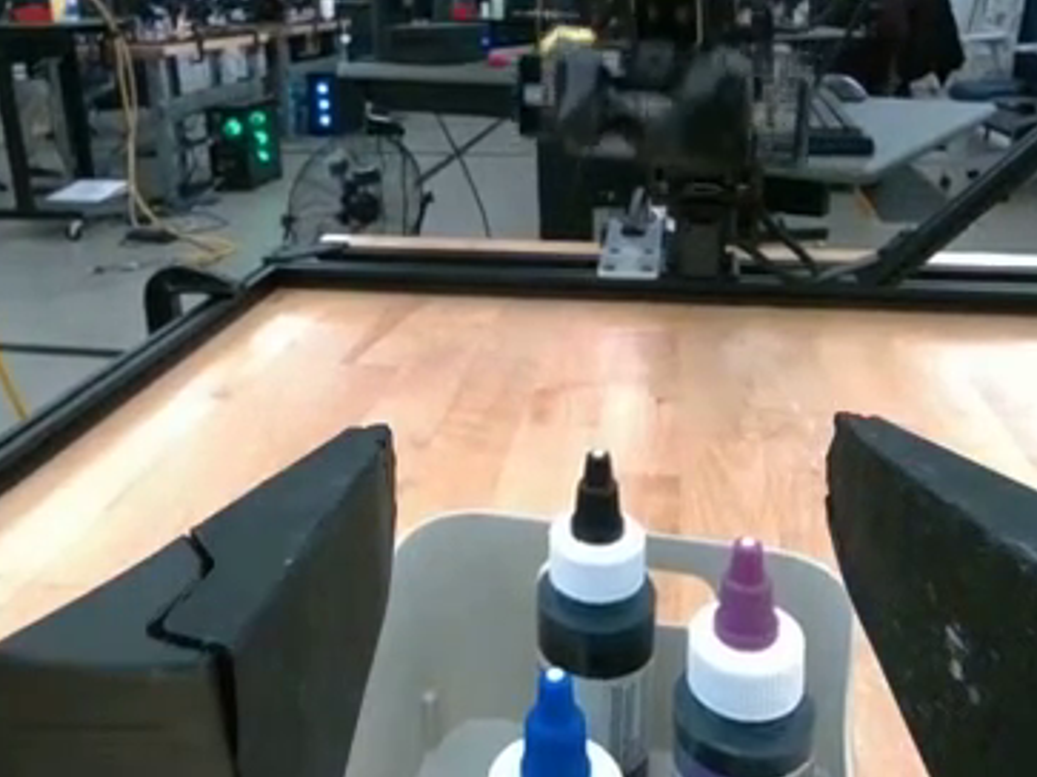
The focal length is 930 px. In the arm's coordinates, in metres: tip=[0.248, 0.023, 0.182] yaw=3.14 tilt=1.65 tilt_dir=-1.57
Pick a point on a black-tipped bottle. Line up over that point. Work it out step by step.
Black-tipped bottle: at (595, 558)
Where the gripper would land: below the picture
Error right in the picture: about 0.008 m
Error up in the picture: about 0.109 m
Picture right, in the arm's axes = (cos(yaw), sin(yaw)) = (cos(3.14), sin(3.14)) = (-1.000, 0.002)
Picture up, in the arm's axes = (-sin(yaw), cos(yaw)) = (-0.002, -1.000)
Move = error right * picture right + error up * picture up = 0.008 * (-1.000, 0.002) + 0.109 * (-0.002, -1.000) = (-0.008, -0.109) m
Target = tip + move = (0.248, 0.023) + (-0.008, -0.109) = (0.240, -0.086) m
Length of the move = sqrt((-0.008)^2 + (-0.109)^2) = 0.109 m
Lined up before moving (within 0.02 m)? 0.109 >= 0.02, so no
